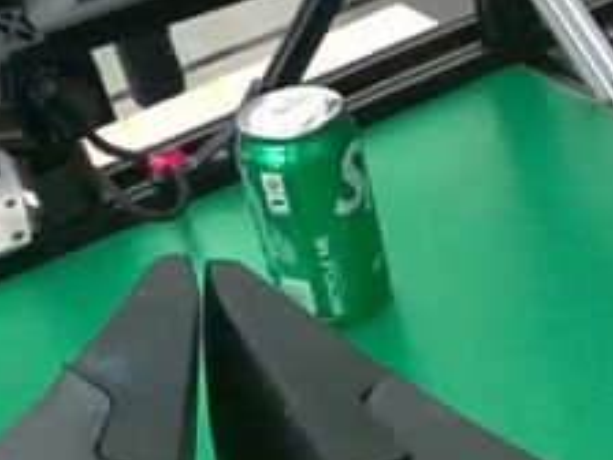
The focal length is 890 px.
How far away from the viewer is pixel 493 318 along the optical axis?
49.9cm

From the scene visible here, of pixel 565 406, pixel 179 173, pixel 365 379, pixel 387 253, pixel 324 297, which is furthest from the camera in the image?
pixel 179 173

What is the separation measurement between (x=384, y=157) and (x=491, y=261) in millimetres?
138

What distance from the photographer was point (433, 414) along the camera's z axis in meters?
0.071

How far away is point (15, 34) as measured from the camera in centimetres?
56.1

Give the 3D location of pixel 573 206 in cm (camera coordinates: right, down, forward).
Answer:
(15.1, -1.6, 56.0)

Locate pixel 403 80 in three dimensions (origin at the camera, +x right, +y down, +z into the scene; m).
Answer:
(0.072, -0.115, 0.701)

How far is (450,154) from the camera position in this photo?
632mm

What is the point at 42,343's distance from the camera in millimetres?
554

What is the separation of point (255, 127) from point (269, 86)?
190mm

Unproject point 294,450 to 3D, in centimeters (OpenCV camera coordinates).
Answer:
(-0.1, 1.7, 7.1)

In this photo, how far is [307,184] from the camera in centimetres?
46.2

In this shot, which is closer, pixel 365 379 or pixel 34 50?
pixel 365 379

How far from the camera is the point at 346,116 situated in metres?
0.469

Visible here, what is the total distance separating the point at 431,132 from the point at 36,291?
11.84 inches

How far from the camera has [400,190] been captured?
24.01 inches

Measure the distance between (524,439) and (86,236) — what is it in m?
0.337

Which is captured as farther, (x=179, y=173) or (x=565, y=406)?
(x=179, y=173)

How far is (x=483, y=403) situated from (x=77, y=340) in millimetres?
243

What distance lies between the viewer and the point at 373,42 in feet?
2.590

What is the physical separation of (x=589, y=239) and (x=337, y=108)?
6.58 inches

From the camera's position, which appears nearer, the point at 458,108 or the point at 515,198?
the point at 515,198

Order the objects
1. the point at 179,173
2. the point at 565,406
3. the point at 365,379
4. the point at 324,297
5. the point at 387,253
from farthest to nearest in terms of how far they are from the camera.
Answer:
1. the point at 179,173
2. the point at 387,253
3. the point at 324,297
4. the point at 565,406
5. the point at 365,379
